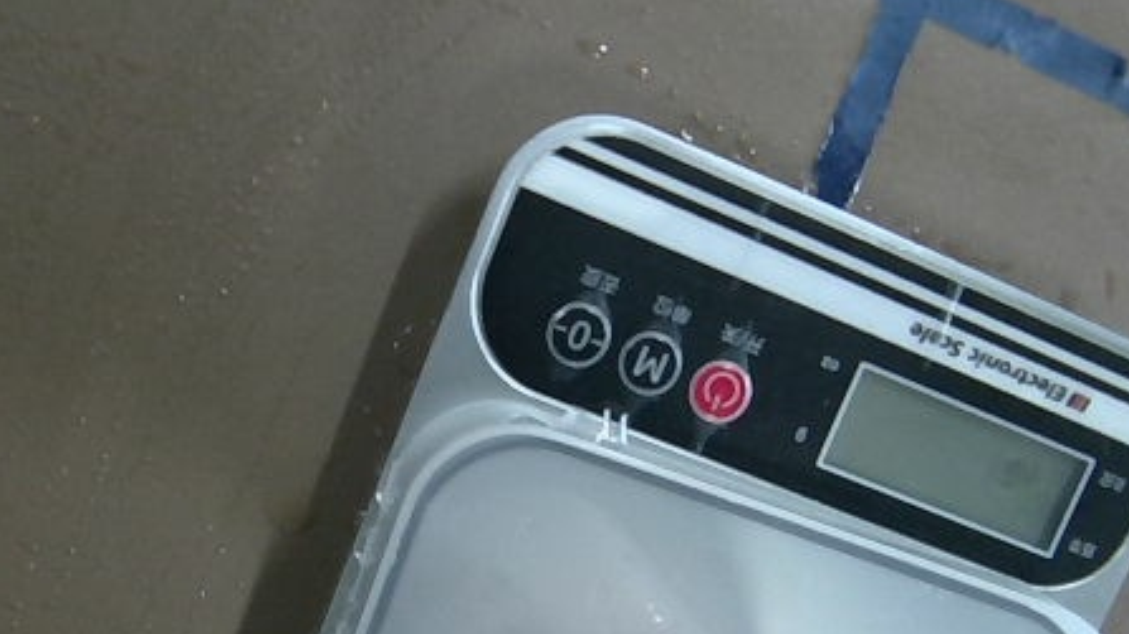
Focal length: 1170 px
> Of two statements, 'the grey display is left of the centre' and 'the grey display is right of the centre', which is true, the second or the first?
the second
> Reading the picture like a line of English text, which of the grey display or the red button at (723, 390) would you reach first?
the red button
